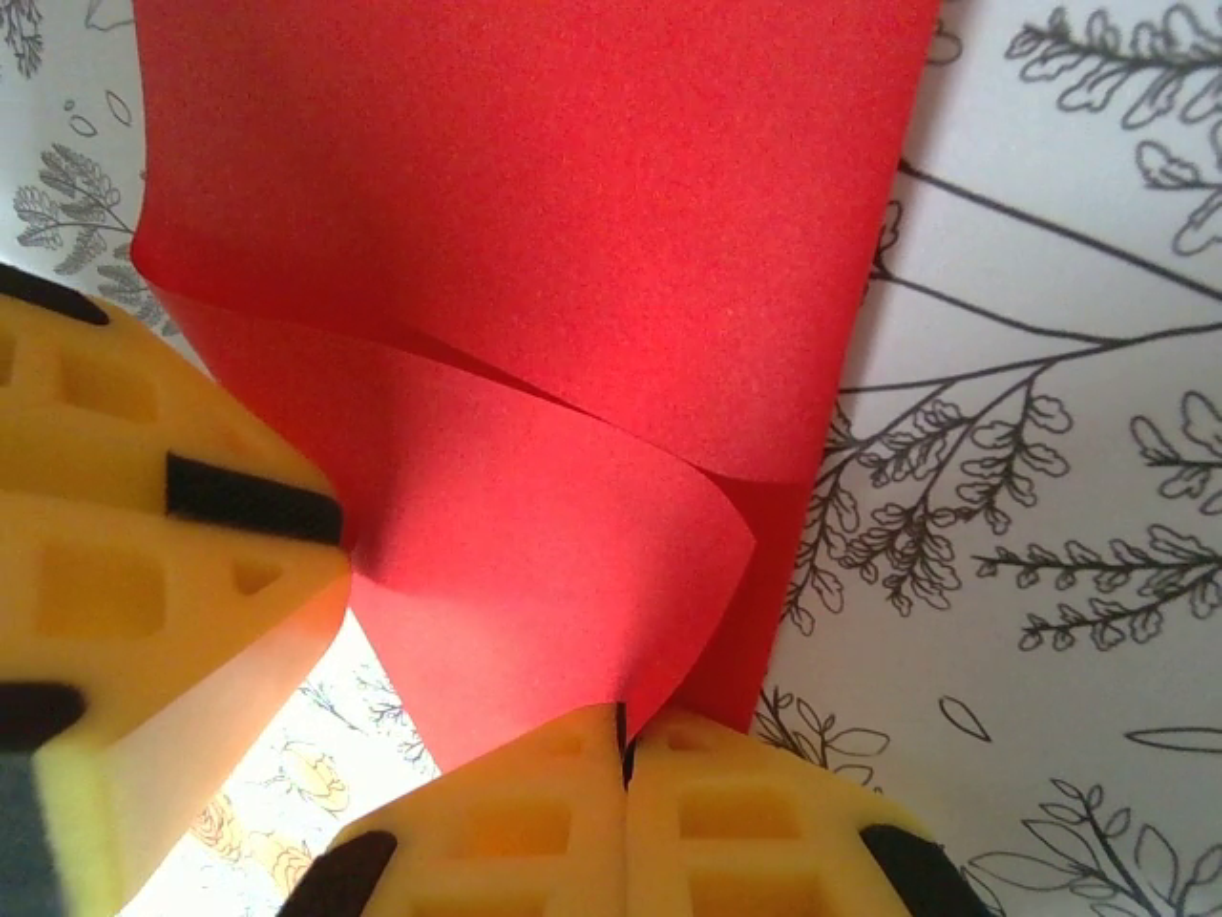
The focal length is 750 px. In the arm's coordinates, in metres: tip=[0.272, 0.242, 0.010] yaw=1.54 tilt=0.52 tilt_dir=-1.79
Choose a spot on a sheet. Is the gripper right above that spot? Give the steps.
Sheet: pixel (556, 251)
Spot straight below the gripper: (631, 735)
Error right in the picture ≈ -0.007 m
Error up in the picture ≈ 0.059 m
Picture right, in the arm's axes = (cos(yaw), sin(yaw)) = (cos(1.54), sin(1.54)) = (0.031, 1.000)
Picture up, in the arm's axes = (-sin(yaw), cos(yaw)) = (-1.000, 0.031)
Move = error right · picture right + error up · picture up = -0.007 · (0.031, 1.000) + 0.059 · (-1.000, 0.031) = (-0.059, -0.005) m
New position = tip + move = (0.272, 0.242) + (-0.059, -0.005) = (0.213, 0.237) m
Length of the move = √((-0.059)² + (-0.005)²) = 0.059 m
Lined up (within 0.02 m)? 0.059 ≥ 0.02, so no
